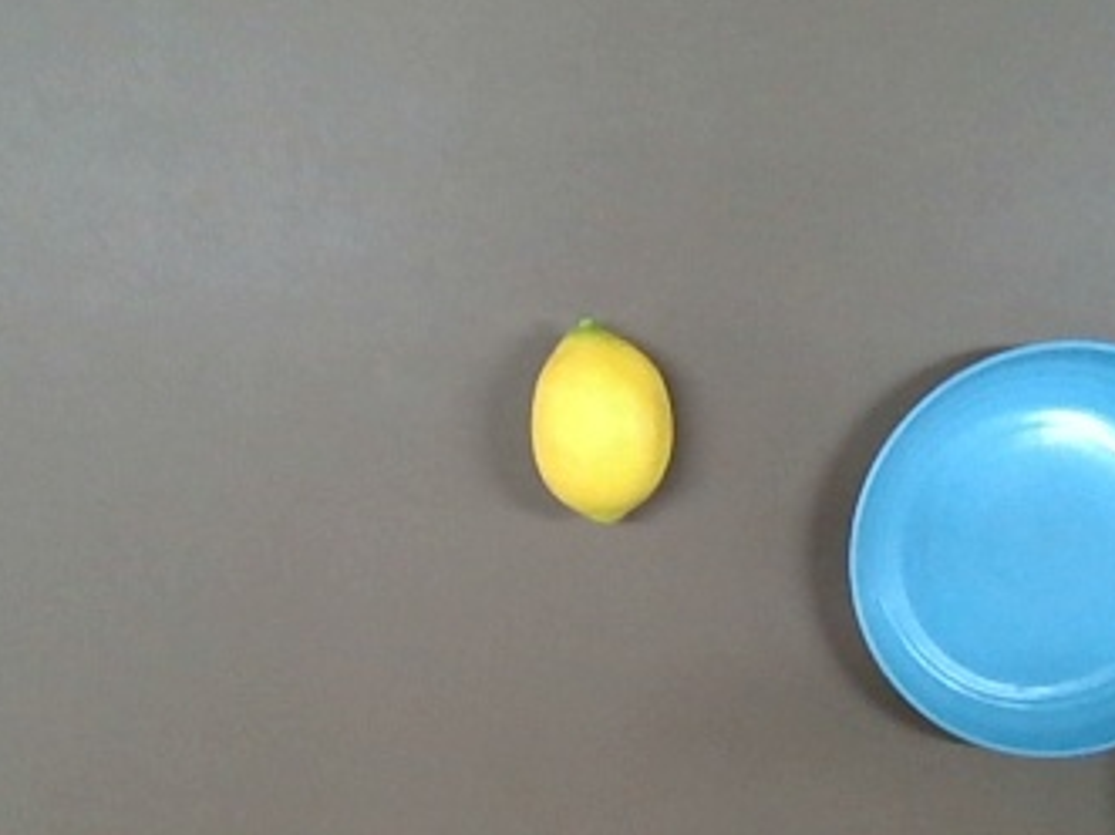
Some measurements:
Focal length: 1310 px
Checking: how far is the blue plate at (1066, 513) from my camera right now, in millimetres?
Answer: Around 625 mm
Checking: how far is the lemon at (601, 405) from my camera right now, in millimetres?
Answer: Around 576 mm
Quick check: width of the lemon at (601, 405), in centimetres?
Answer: Around 6 cm
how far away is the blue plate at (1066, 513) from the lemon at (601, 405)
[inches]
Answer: Around 9 in
